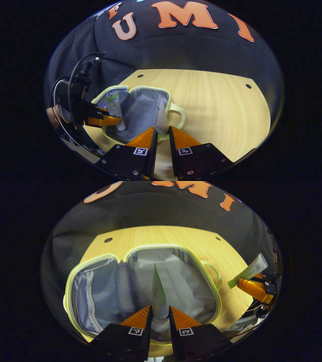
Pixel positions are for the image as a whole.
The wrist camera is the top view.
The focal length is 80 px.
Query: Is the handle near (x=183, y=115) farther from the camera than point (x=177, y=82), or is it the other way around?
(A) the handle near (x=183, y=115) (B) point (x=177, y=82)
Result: B
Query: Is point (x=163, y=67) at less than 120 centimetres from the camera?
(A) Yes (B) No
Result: A
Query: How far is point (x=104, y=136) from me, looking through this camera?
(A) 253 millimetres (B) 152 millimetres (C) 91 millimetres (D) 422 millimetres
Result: A
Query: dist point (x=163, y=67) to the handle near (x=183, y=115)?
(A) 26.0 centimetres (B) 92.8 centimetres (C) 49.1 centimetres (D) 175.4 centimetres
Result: C
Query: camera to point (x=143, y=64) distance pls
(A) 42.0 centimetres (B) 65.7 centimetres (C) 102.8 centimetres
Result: B
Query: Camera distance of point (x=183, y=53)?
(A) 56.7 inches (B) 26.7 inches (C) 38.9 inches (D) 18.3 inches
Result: D
